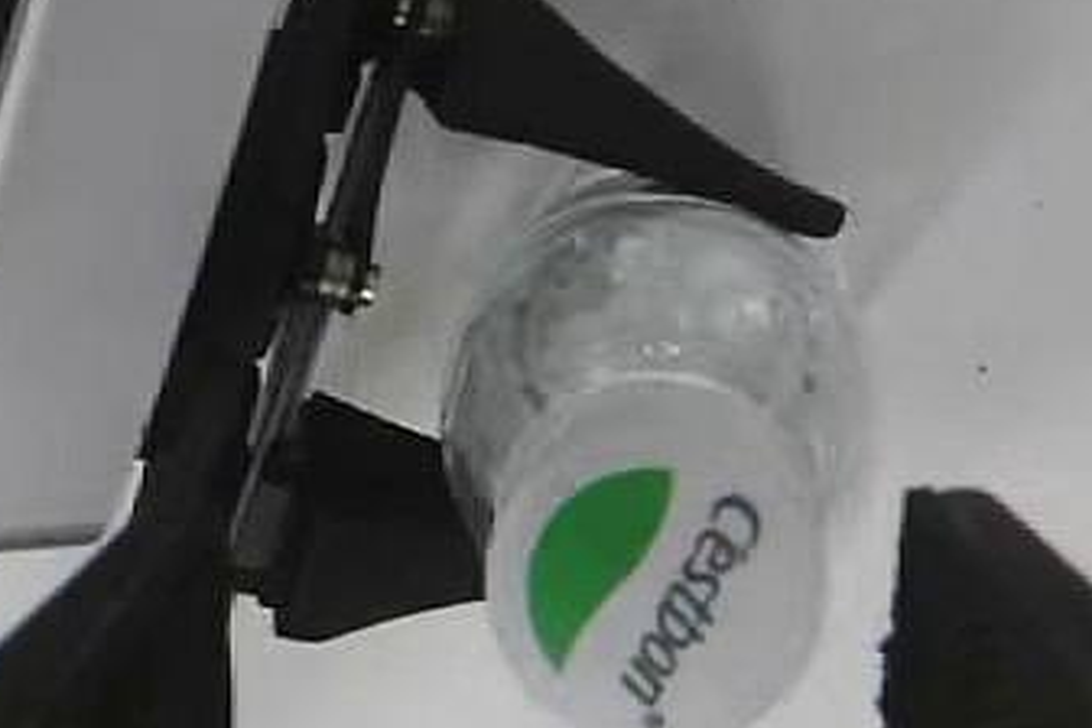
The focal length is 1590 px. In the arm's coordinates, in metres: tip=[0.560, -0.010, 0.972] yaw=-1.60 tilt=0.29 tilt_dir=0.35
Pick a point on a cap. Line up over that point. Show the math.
Cap: at (661, 573)
Where the gripper would land: (586, 541)
Offset right in the image: about 0.006 m
Offset up in the image: about -0.003 m
Image right, in the arm's axes = (cos(yaw), sin(yaw)) = (cos(-1.60), sin(-1.60)) = (-0.029, -1.000)
Image up, in the arm's axes = (-sin(yaw), cos(yaw)) = (1.000, -0.029)
Move = offset right * image right + offset up * image up = 0.006 * (-0.029, -1.000) + (-0.003) * (1.000, -0.029) = (-0.003, -0.006) m
New position = tip + move = (0.560, -0.010) + (-0.003, -0.006) = (0.557, -0.016) m
Distance to move = sqrt((-0.003)^2 + (-0.006)^2) = 0.007 m
Lined up before the move (within 0.02 m)? 0.007 < 0.02, so yes
